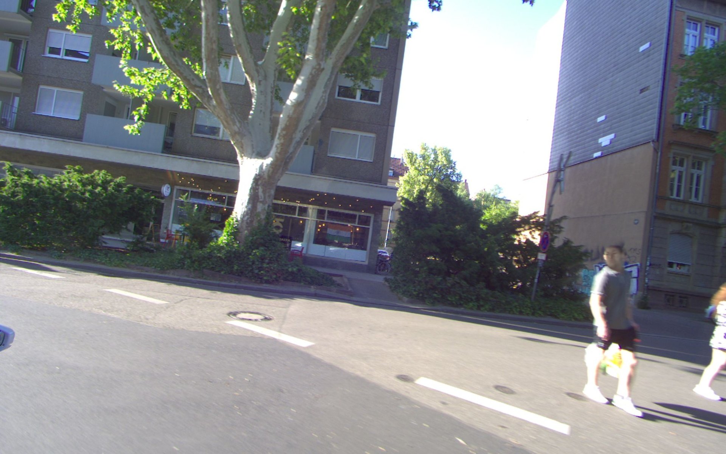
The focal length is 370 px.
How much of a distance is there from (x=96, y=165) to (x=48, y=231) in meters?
9.65

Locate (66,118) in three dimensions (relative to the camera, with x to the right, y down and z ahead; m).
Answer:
(-14.47, -5.53, 18.12)

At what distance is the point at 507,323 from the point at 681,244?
53.3 feet

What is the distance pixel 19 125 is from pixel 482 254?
22.3 metres

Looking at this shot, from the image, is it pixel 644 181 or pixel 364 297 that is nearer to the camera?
pixel 364 297

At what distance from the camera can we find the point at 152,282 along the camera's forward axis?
8807 mm

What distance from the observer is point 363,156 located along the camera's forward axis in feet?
60.6

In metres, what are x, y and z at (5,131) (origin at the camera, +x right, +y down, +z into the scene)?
(-17.23, -4.86, 17.90)

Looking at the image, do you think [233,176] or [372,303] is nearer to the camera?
[372,303]

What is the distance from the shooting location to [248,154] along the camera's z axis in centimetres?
1056

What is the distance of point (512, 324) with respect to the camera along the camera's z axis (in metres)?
9.49

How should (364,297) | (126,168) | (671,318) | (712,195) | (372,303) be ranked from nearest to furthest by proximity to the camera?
(372,303), (364,297), (671,318), (126,168), (712,195)

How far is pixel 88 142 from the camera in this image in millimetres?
17415

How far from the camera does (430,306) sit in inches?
403

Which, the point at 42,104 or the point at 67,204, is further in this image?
the point at 42,104

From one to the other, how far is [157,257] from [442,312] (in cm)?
833

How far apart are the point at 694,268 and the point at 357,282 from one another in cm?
1824

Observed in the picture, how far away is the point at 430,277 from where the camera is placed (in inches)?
417

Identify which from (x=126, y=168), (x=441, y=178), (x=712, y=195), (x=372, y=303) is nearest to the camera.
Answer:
(x=372, y=303)

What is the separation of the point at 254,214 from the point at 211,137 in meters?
10.1

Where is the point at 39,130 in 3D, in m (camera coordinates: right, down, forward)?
(-15.79, -4.97, 18.13)

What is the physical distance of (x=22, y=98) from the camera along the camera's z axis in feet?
59.6

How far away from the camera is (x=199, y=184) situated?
18.1 meters
